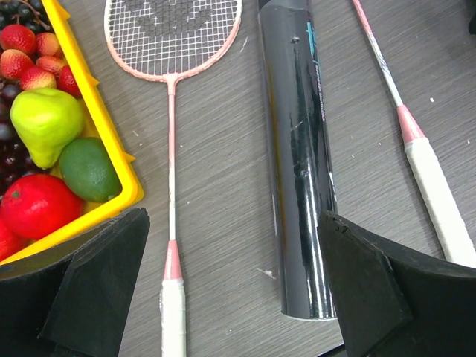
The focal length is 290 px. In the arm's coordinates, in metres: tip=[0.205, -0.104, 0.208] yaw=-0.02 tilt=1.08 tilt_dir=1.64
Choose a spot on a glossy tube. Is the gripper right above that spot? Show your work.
Glossy tube: pixel (300, 155)
Going straight down, the gripper lands at: (260, 228)
Gap right in the image ≈ 0.045 m
Gap up in the image ≈ 0.069 m
Image right, in the arm's axes = (cos(yaw), sin(yaw)) = (cos(-0.02), sin(-0.02)) = (1.000, -0.020)
Image up, in the arm's axes = (-sin(yaw), cos(yaw)) = (0.020, 1.000)
Move = gap right · image right + gap up · image up = 0.045 · (1.000, -0.020) + 0.069 · (0.020, 1.000) = (0.046, 0.068) m
New position = tip + move = (0.205, -0.104) + (0.046, 0.068) = (0.251, -0.036) m
Length of the move = √(0.046² + 0.068²) = 0.082 m
Lined up (within 0.02 m)? 0.082 ≥ 0.02, so no
